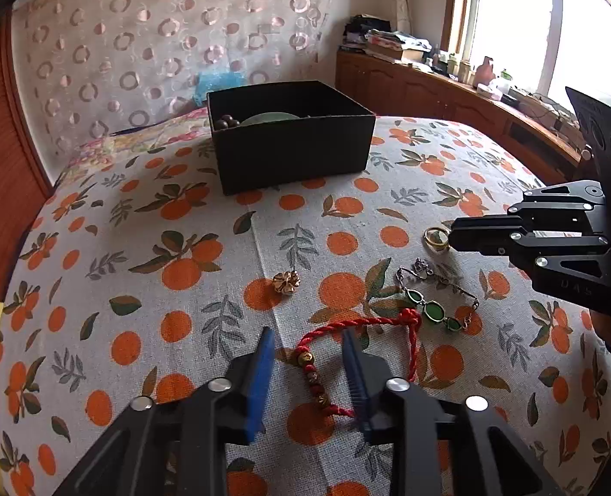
**Question:** Given 800 millimetres, is point (x=163, y=80) nearer the camera than that?
A: Yes B: No
**Answer:** B

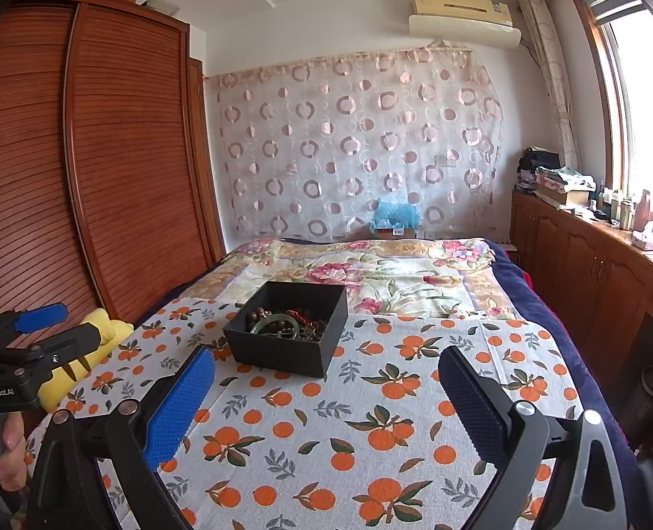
**Question:** Given 4000 millimetres, is point (x=523, y=265) nearer the camera than that?
A: Yes B: No
**Answer:** A

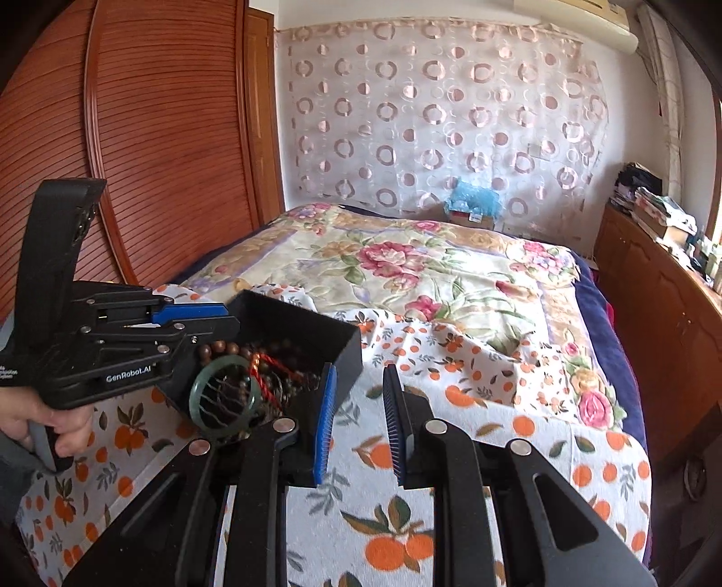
**Question:** Given 2000 millimetres, is point (x=343, y=252) nearer the camera than that?
A: No B: Yes
**Answer:** B

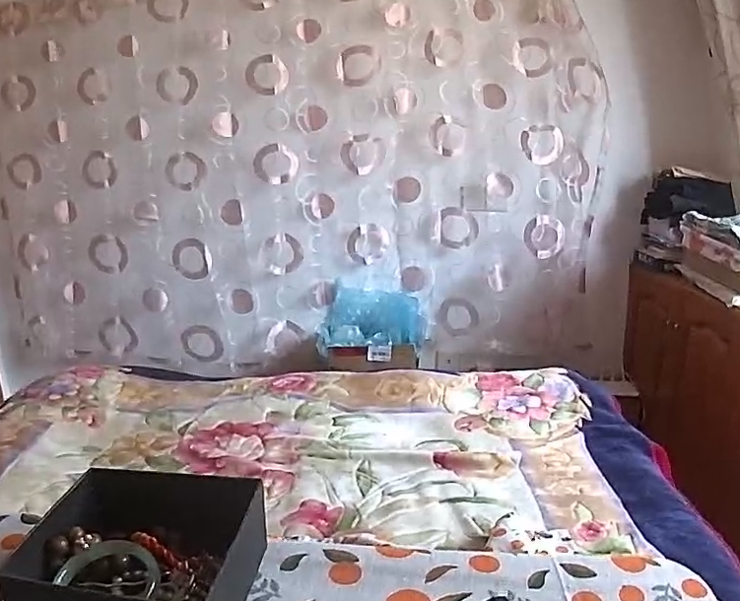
**Question:** Given 800 millimetres, is point (x=393, y=74) nearer the camera than that?
A: Yes B: No
**Answer:** B

